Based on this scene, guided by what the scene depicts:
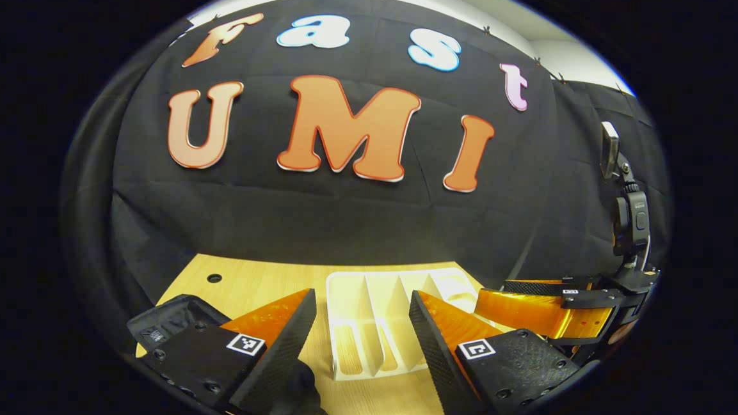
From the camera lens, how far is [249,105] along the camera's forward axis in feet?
1.474

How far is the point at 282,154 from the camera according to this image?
52.1cm

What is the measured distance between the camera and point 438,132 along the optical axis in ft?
1.900

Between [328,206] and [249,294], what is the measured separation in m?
0.394

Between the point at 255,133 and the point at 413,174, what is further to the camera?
the point at 413,174

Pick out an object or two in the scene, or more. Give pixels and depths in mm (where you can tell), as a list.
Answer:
- white bookshelf [365, 314]
- black schoolbag [166, 318]
- light wooden table [262, 288]: 516 mm

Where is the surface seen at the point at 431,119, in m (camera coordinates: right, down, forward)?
(0.195, -0.308, 0.560)

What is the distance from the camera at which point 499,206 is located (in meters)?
0.688

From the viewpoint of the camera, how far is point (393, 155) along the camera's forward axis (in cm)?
57.6

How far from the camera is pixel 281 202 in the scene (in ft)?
1.913

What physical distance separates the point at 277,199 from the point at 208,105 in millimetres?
438

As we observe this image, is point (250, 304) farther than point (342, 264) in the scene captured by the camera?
No

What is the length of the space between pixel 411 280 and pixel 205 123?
781mm

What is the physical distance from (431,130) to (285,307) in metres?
0.628

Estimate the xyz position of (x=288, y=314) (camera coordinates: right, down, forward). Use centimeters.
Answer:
(-5.1, 7.7, 10.7)

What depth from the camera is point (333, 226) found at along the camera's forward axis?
64.9 cm

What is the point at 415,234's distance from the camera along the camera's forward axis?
0.718 m

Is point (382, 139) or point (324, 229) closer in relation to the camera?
point (382, 139)
